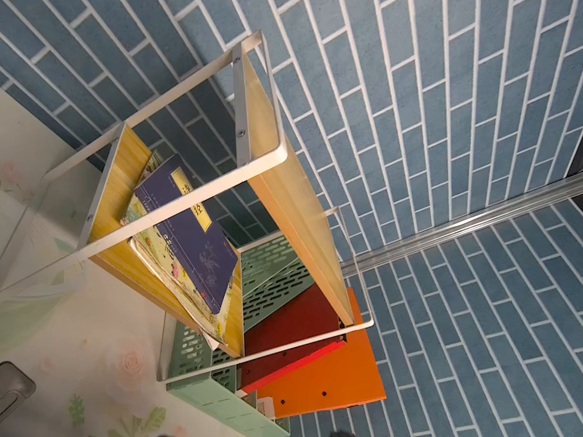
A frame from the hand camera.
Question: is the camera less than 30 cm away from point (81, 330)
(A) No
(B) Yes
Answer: (A) No

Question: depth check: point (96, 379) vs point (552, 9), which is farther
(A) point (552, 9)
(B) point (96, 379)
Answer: (A) point (552, 9)

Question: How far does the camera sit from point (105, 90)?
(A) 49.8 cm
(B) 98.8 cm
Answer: (A) 49.8 cm

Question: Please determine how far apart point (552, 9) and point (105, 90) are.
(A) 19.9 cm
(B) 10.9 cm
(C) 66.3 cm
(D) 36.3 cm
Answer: (C) 66.3 cm

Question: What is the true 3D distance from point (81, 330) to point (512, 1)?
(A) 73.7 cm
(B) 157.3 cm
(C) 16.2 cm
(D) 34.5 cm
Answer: (A) 73.7 cm

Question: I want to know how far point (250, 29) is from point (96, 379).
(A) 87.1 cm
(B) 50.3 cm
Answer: (B) 50.3 cm

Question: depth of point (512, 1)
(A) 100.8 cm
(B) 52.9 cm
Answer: (B) 52.9 cm

